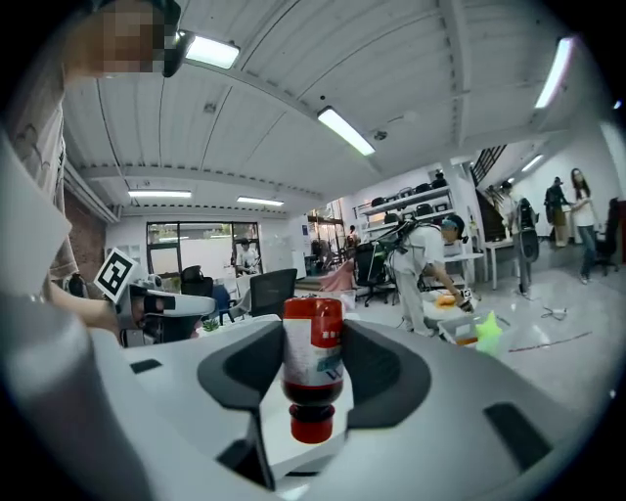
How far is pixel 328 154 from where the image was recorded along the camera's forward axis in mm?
2462

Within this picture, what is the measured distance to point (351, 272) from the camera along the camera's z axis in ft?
9.083

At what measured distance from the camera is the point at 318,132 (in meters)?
1.897

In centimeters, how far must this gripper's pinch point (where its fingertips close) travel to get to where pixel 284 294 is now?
138.7

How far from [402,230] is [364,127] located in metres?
1.849

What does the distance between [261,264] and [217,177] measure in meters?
2.781

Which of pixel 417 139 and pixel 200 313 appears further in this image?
pixel 417 139

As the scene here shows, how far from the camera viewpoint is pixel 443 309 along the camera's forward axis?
50.13 inches

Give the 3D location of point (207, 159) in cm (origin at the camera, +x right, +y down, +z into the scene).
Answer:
(-175.6, -147.9, 196.2)

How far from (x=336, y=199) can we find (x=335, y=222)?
47.25 inches

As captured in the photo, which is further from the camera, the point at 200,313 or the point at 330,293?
the point at 330,293

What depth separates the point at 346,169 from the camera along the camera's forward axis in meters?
3.058

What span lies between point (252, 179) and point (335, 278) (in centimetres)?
270.6

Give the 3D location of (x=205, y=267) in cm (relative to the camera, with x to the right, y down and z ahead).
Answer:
(-310.7, 57.6, 375.5)

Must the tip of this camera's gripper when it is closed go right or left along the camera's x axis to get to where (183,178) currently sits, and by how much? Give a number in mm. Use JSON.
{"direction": "left", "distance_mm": 2263}

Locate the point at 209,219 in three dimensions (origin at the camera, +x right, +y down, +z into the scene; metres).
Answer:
(-3.111, -0.857, 3.925)

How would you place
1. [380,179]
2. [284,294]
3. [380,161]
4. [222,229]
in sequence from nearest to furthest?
[284,294] < [380,161] < [380,179] < [222,229]

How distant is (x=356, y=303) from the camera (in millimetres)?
2570

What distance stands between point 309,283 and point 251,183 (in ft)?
10.157

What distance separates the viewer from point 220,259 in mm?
4060

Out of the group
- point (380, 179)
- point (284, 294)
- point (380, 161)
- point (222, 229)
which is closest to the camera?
point (284, 294)

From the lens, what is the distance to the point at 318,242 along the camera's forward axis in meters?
5.145

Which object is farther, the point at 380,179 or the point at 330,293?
the point at 380,179

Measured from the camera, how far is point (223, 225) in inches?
167.06

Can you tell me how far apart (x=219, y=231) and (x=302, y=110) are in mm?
4103

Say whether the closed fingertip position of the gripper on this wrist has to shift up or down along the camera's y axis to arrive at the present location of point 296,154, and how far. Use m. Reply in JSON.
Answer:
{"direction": "up", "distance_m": 1.721}

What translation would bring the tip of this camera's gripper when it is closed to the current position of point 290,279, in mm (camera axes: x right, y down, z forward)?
(-202, 254, 1309)
